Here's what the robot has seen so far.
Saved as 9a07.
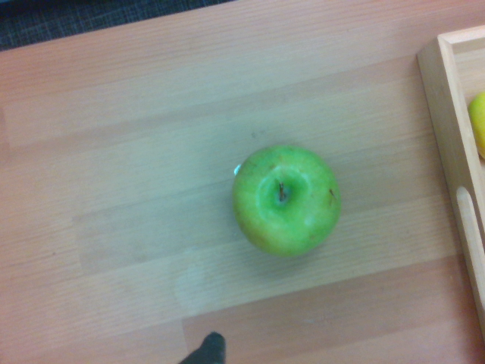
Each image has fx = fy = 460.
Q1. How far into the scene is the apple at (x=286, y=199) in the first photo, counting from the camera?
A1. approximately 27.2 centimetres

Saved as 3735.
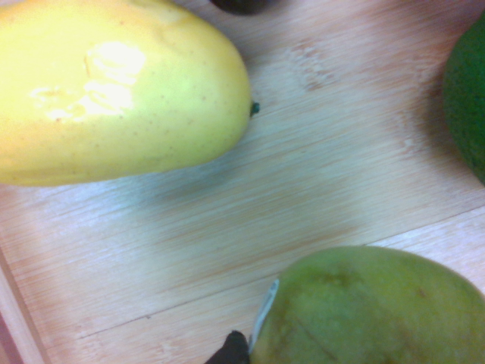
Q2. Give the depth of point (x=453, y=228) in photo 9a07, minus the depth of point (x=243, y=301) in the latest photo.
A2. 13.6 centimetres

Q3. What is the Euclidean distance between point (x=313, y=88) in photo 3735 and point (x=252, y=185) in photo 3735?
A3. approximately 4.5 centimetres

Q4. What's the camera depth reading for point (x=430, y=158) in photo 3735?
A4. approximately 18.6 centimetres

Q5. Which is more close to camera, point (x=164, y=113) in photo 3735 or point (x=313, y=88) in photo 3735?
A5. point (x=164, y=113) in photo 3735

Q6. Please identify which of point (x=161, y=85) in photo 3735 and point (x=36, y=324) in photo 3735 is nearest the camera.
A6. point (x=161, y=85) in photo 3735

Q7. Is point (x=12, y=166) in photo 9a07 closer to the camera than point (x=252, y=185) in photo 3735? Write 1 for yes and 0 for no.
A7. 0

